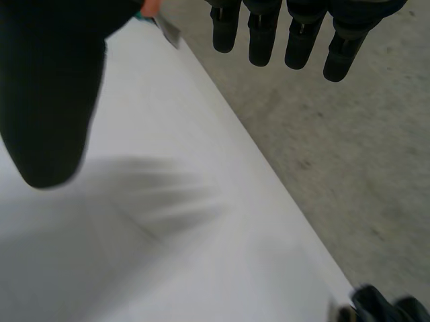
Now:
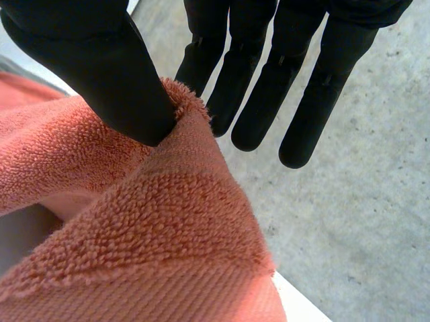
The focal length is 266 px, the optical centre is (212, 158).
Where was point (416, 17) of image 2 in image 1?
out of view
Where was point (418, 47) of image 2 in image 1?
out of view
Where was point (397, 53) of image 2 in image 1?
out of view
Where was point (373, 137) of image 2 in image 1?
out of view
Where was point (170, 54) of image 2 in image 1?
out of view
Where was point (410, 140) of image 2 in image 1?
out of view
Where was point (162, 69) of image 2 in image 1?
out of view
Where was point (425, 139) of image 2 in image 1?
out of view
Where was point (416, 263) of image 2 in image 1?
out of view
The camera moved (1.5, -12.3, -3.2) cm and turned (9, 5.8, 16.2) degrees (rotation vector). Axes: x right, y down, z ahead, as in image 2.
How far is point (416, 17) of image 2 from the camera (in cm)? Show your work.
Match in image 1: out of view, so can't triangulate
Depth ≈ 56.3 cm
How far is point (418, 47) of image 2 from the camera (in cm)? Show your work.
Match in image 1: out of view, so can't triangulate
Depth ≈ 55.8 cm
